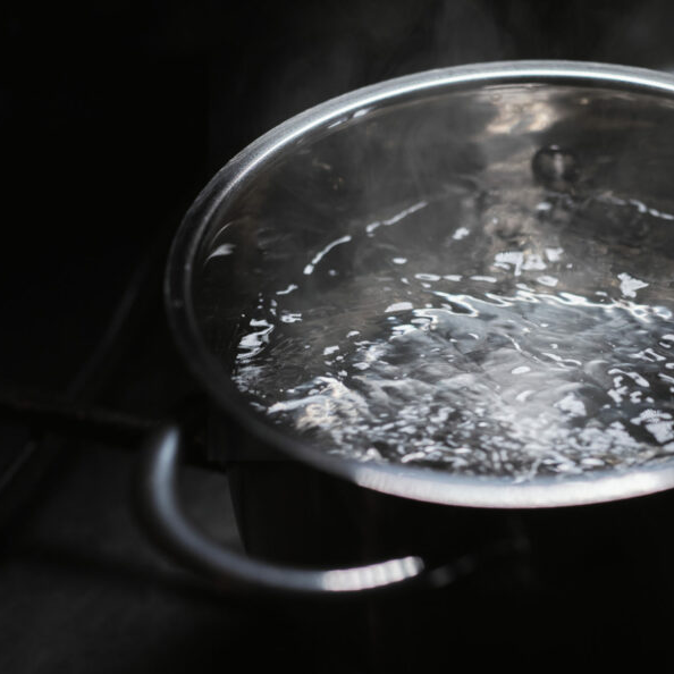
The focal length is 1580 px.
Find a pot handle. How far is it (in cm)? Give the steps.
Location: (234, 562)
Endpoints: (136, 493), (443, 583)
Apparent span = √((443 - 136)² + (583 - 493)²) = 320 px
Physical span ≈ 8.6 cm
Distance from the camera = focal length · physical span / apparent span = 1580 · 8.6 / 320 = 42.5 cm
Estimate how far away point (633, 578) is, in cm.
44.9
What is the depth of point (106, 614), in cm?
59.7
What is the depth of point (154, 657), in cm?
57.7
